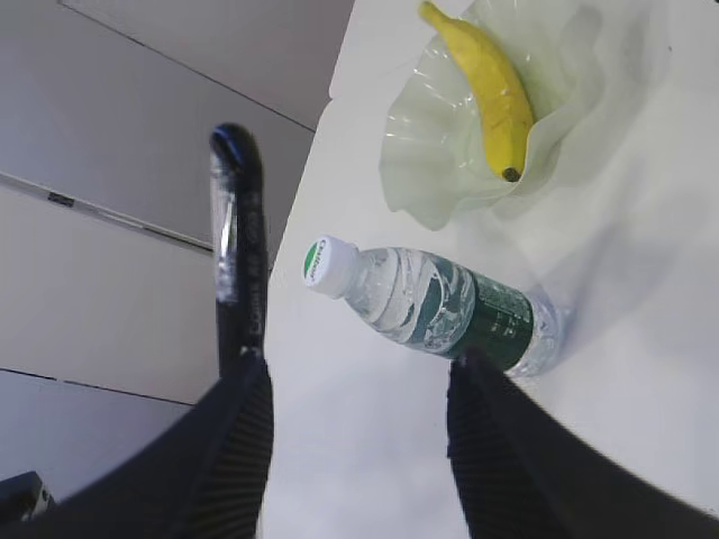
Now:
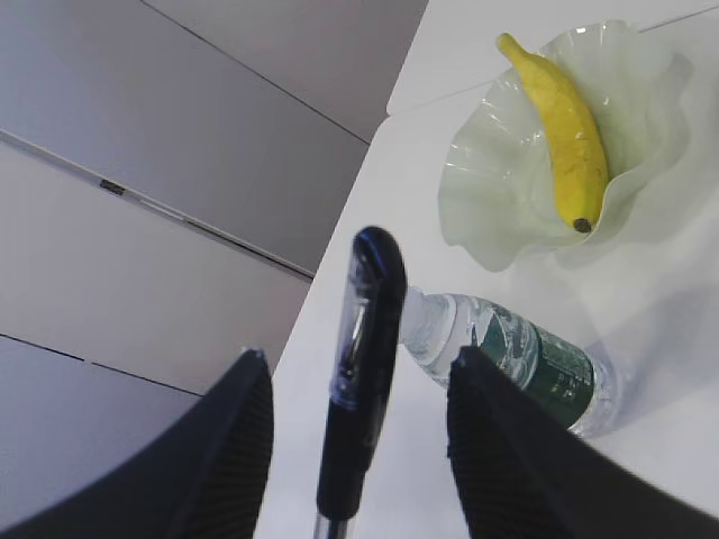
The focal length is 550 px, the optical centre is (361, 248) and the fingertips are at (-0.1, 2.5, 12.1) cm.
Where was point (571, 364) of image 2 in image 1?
[509, 304]
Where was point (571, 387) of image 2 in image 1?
[511, 326]
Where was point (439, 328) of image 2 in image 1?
[381, 284]
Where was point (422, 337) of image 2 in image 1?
[365, 293]
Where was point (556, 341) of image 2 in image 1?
[493, 284]
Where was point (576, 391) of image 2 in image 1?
[516, 329]
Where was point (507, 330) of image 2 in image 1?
[444, 277]
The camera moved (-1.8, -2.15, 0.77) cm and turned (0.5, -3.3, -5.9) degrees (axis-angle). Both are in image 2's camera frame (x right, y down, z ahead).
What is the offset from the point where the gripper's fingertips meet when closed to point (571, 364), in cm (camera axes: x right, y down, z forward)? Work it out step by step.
Match in image 1: (509, 304)
Lens distortion: small
With the camera's turn undone = (509, 304) rotated by (-0.5, 3.3, 5.9) degrees = (537, 327)
Shift in y = 327 − 364 = -37 px
Pixels from centre = 327 − 248 = 79 px
Depth = (focal length × move down − pixels from centre × move ahead) ÷ shift = (550 × (-2.15) − 79 × 0.77) ÷ (-37) = (-1182.5 − 60.83) ÷ (-37) = -1243.33 ÷ (-37) = 33.6 cm
Right of the camera = (x − centre x) × depth ÷ focal length = (571 − 361) × 33.6 ÷ 550 = 12.8 cm
Down from the camera = (y − centre y) × depth ÷ focal length = (364 − 248) × 33.6 ÷ 550 = 7.1 cm
Offset = (right, down, depth) − fingertips = (12.8, 7.1, 33.6) − (-0.1, 2.5, 12.1) = (12.9, 4.6, 21.5) cm
Would the fingertips close on that exact spot? no
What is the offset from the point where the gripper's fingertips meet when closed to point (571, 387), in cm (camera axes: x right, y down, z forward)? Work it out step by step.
Match in image 1: (511, 326)
Lens distortion: small
With the camera's turn undone = (511, 326) rotated by (-0.5, 3.3, 5.9) degrees = (536, 349)
Shift in y = 349 − 387 = -38 px
Pixels from centre = 349 − 248 = 101 px
Depth = (focal length × move down − pixels from centre × move ahead) ÷ shift = (550 × (-2.15) − 101 × 0.77) ÷ (-38) = (-1182.5 − 77.77) ÷ (-38) = -1260.27 ÷ (-38) = 33.2 cm
Right of the camera ≈ 12.5 cm
Down from the camera ≈ 8.4 cm
Offset = (right, down, depth) − fingertips = (12.5, 8.4, 33.2) − (-0.1, 2.5, 12.1) = (12.6, 5.9, 21.1) cm
Would the fingertips close on that exact spot? no
